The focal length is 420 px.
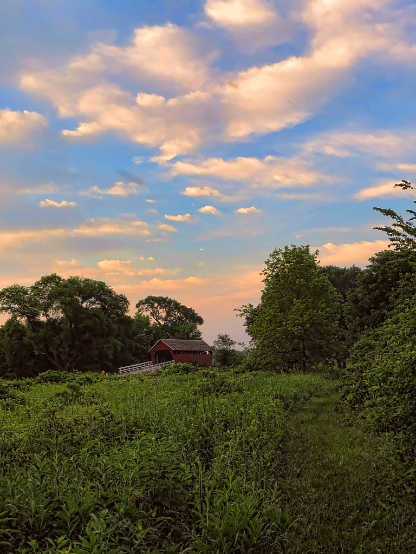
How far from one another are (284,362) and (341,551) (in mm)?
25395

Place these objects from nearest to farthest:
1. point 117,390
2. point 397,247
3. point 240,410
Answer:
point 240,410, point 117,390, point 397,247

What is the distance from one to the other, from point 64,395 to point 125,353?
39.6 m

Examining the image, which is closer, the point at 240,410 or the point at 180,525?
the point at 180,525

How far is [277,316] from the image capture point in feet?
99.7

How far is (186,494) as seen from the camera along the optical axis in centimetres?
437

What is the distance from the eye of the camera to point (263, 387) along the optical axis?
1405 cm

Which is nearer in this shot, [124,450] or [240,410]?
[124,450]

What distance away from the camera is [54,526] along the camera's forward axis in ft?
11.5

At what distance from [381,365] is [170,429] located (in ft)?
11.2

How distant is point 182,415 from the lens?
8.20 metres

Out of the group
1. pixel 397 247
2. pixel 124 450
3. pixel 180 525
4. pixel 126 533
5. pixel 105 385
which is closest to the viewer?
pixel 126 533

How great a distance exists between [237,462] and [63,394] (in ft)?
36.8

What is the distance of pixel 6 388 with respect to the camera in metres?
17.8

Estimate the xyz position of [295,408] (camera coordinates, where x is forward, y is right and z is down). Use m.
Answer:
(12.74, 2.67, 4.00)

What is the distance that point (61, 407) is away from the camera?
1039cm

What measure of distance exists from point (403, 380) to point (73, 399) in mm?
11321

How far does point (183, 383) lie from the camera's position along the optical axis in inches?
659

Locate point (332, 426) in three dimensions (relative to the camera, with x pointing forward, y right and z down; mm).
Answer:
(10500, 3136, 3762)

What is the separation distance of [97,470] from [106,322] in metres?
46.5

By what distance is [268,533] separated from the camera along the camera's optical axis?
405cm

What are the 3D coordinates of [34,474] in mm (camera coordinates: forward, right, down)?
(4129, -1709, 1955)

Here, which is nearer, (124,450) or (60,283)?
(124,450)
